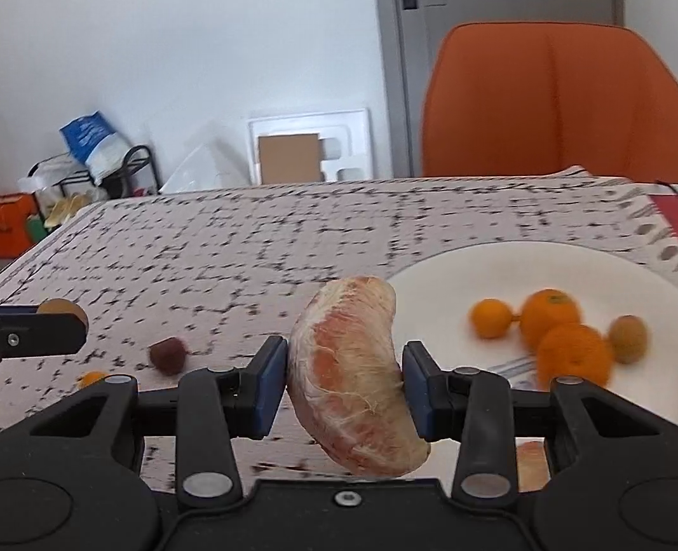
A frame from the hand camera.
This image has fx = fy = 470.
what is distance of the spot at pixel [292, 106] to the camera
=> Looking through the camera, the spot at pixel [292, 106] is about 5.5 feet away.
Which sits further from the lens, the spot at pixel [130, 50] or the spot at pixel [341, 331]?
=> Measured from the camera, the farther of the spot at pixel [341, 331] and the spot at pixel [130, 50] is the spot at pixel [130, 50].
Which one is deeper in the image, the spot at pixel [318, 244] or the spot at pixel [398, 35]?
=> Between the spot at pixel [318, 244] and the spot at pixel [398, 35], the one that lies farther from the camera is the spot at pixel [398, 35].
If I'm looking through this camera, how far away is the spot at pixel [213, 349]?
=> The spot at pixel [213, 349] appears at a camera distance of 1.0 feet.
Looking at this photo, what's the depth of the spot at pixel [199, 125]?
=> The depth of the spot at pixel [199, 125] is 5.9 feet.
